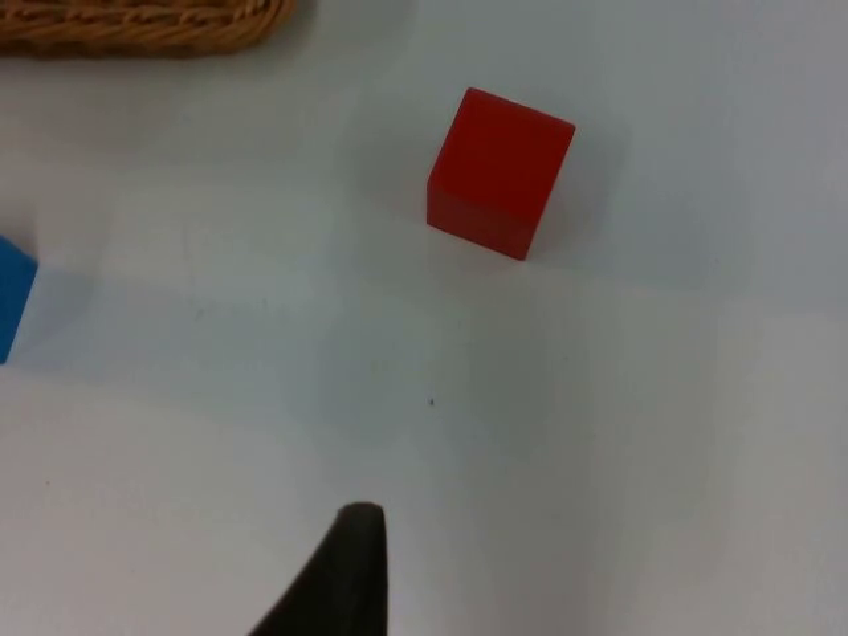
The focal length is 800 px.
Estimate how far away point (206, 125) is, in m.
0.387
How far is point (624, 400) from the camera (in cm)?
35.6
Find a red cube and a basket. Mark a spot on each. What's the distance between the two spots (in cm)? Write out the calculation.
Red cube: at (500, 172), depth: about 33.1 cm
Basket: at (146, 24), depth: about 33.6 cm
Offset in the image plane: about 15.8 cm
Depth offset = 33.6 - 33.1 = 0.5 cm
Straight-line distance = sqrt(offset in the image plane^2 + depth offset^2) = sqrt(15.8^2 + 0.5^2) = 15.8 cm
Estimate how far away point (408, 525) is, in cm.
34.2
